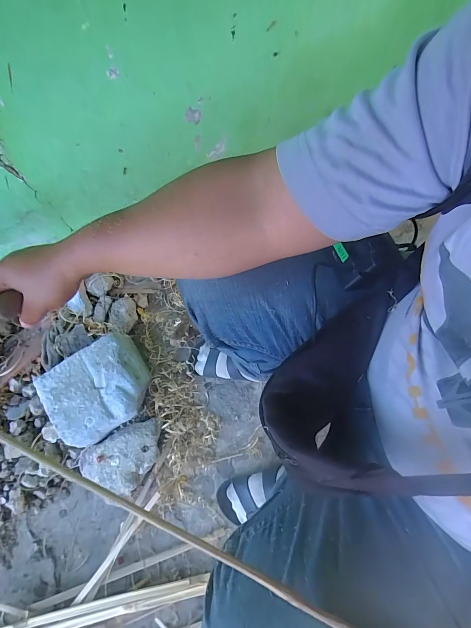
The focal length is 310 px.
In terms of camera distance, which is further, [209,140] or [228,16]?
[209,140]

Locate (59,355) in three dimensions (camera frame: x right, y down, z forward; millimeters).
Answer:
(-427, 102, 739)

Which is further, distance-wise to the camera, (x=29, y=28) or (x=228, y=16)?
(x=228, y=16)

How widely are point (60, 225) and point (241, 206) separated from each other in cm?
49.6

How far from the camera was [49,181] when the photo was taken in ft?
1.72

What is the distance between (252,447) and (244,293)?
481 mm

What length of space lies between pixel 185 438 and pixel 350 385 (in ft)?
1.64

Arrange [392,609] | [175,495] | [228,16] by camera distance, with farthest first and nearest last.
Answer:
[175,495]
[228,16]
[392,609]

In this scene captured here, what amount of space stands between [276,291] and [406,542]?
0.28 meters

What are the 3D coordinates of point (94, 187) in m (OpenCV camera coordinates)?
(-0.265, -0.236, 0.572)

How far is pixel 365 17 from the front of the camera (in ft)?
1.61

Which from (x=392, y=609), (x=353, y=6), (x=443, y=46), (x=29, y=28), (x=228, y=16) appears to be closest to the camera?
(x=443, y=46)

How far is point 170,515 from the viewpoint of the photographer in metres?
0.68

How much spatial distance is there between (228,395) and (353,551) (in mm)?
473

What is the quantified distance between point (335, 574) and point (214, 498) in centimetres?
45.7

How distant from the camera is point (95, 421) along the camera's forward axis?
2.194 ft

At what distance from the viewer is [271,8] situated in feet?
1.42

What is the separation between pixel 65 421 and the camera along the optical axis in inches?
26.46

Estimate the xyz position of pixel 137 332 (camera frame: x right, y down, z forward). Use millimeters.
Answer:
(-259, 48, 803)

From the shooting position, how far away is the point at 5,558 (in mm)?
683

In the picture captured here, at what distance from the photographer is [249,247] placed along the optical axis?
297mm

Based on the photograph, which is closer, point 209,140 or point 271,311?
point 271,311

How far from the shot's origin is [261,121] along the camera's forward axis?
0.57 m
